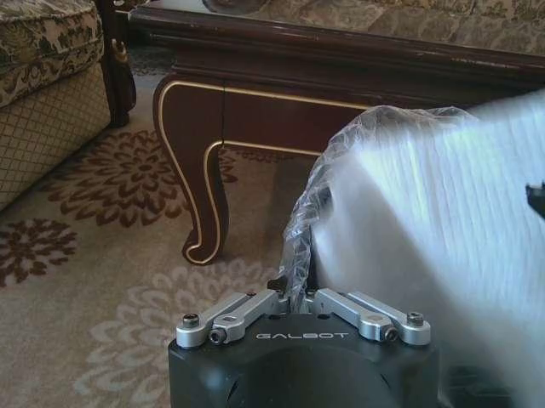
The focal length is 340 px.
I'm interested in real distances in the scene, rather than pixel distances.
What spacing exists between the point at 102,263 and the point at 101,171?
40.2cm

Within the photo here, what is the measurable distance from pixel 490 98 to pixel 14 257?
3.200ft

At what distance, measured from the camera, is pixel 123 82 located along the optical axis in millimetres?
1180

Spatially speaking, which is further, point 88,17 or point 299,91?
point 88,17

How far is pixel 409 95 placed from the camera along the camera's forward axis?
1.624 ft

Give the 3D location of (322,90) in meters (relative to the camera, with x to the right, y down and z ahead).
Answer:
(0.074, -0.179, 0.506)

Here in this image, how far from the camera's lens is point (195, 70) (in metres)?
0.508

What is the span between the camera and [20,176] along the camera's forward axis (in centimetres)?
80.3

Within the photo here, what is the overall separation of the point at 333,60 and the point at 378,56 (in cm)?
6.1

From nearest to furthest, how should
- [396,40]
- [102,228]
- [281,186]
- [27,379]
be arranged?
[396,40], [27,379], [102,228], [281,186]

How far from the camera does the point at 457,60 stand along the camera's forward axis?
0.443m

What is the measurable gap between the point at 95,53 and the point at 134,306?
2.331ft

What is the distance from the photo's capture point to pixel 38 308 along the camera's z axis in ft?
2.143

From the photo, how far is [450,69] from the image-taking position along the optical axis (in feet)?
1.492

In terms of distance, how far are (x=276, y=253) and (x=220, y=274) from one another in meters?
0.156

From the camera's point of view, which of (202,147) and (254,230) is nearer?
(202,147)

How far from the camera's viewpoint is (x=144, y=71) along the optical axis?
5.883 feet

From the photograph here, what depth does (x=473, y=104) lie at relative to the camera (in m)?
0.499

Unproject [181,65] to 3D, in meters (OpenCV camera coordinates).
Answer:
(-0.138, -0.218, 0.505)

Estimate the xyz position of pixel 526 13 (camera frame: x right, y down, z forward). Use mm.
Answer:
(1331, -1030, 1748)

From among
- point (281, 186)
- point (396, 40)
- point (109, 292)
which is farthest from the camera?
point (281, 186)

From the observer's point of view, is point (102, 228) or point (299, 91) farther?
point (102, 228)

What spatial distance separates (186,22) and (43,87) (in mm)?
561
